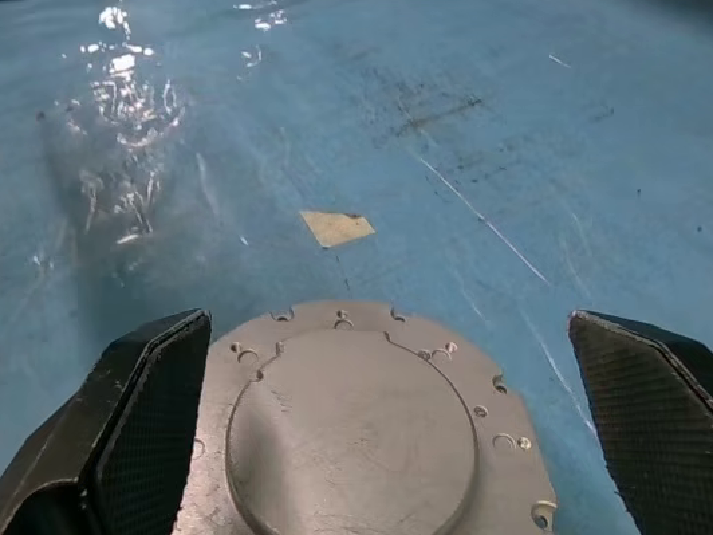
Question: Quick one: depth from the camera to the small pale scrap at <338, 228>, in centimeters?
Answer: Approximately 24cm.

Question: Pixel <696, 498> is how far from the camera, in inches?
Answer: Estimated at 3in.

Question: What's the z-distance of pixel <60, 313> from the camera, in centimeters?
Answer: Roughly 21cm from the viewpoint.

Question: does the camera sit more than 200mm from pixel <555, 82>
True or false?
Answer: true

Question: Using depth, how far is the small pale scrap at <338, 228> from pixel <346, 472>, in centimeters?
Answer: Close to 14cm.

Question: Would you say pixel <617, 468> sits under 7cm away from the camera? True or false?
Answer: false

